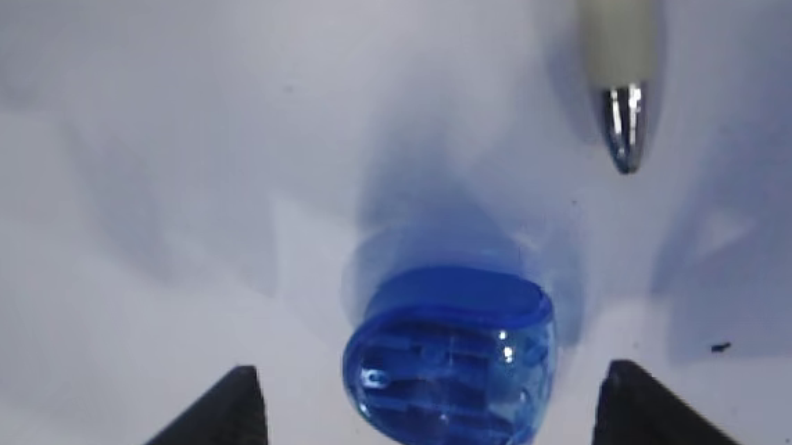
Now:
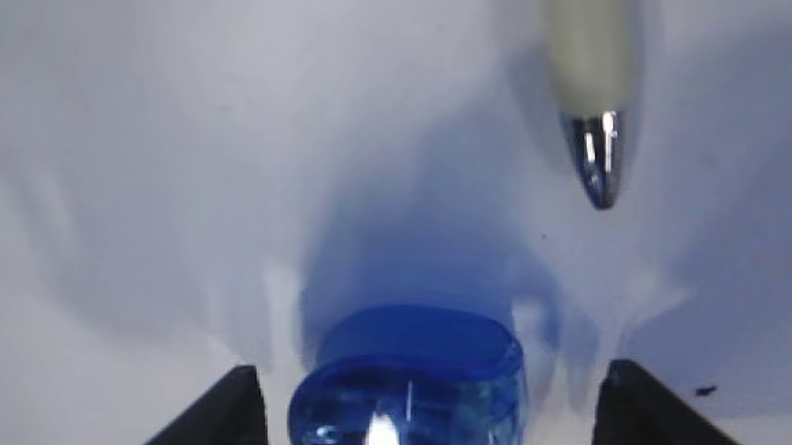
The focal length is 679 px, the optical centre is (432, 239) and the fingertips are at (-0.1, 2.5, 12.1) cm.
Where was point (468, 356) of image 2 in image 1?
[504, 308]
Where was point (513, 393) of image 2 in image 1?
[544, 343]
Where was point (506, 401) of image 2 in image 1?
[538, 350]
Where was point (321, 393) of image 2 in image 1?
[373, 340]
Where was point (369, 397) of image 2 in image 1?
[415, 345]
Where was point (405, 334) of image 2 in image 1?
[447, 291]
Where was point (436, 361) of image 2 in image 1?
[475, 312]
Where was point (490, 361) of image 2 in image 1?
[524, 312]
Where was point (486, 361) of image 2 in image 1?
[520, 312]
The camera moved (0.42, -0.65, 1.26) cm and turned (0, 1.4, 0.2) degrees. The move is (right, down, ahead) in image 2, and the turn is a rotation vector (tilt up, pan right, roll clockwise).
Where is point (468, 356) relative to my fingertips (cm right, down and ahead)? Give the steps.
In image 1: (504, 308)
Lens distortion: small
With the camera's turn undone = (504, 308) rotated by (0, -1.4, -0.2) degrees = (488, 308)
Parallax in y = 308 − 356 = -48 px
Pixels from centre = 308 − 239 = 69 px
Depth = (focal length × move down − pixels from centre × move ahead) ÷ parallax = (679 × (-0.65) − 69 × 1.26) ÷ (-48) = (-441.35 − 86.94) ÷ (-48) = -528.29 ÷ (-48) = 11.0 cm
Right of the camera = (x − centre x) × depth ÷ focal length = (468 − 432) × 11.0 ÷ 679 = 0.6 cm
Down from the camera = (y − centre y) × depth ÷ focal length = (356 − 239) × 11.0 ÷ 679 = 1.9 cm
Offset = (right, down, depth) − fingertips = (0.6, 1.9, 11.0) − (-0.1, 2.5, 12.1) = (0.7, -0.6, -1.1) cm
Between the fingers? maybe
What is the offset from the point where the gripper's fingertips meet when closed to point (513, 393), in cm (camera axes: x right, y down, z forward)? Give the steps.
In image 1: (544, 343)
Lens distortion: small
With the camera's turn undone = (544, 343) rotated by (0, -1.4, -0.2) degrees = (527, 342)
Parallax in y = 342 − 393 = -51 px
Pixels from centre = 342 − 239 = 103 px
Depth = (focal length × move down − pixels from centre × move ahead) ÷ parallax = (679 × (-0.65) − 103 × 1.26) ÷ (-51) = (-441.35 − 129.78) ÷ (-51) = -571.13 ÷ (-51) = 11.2 cm
Right of the camera = (x − centre x) × depth ÷ focal length = (513 − 432) × 11.2 ÷ 679 = 1.3 cm
Down from the camera = (y − centre y) × depth ÷ focal length = (393 − 239) × 11.2 ÷ 679 = 2.5 cm
Offset = (right, down, depth) − fingertips = (1.3, 2.5, 11.2) − (-0.1, 2.5, 12.1) = (1.4, 0.0, -0.9) cm
Between the fingers? yes
